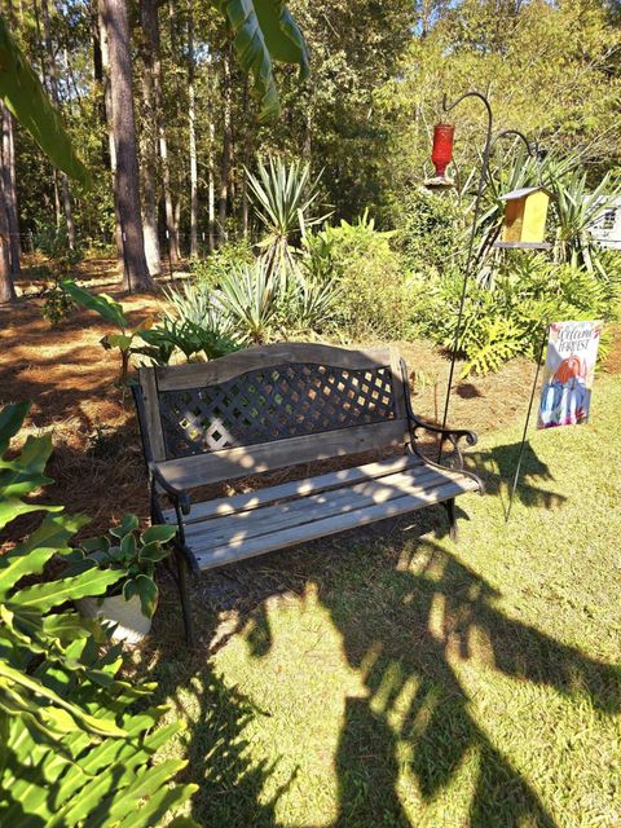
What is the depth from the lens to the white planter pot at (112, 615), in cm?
235.9
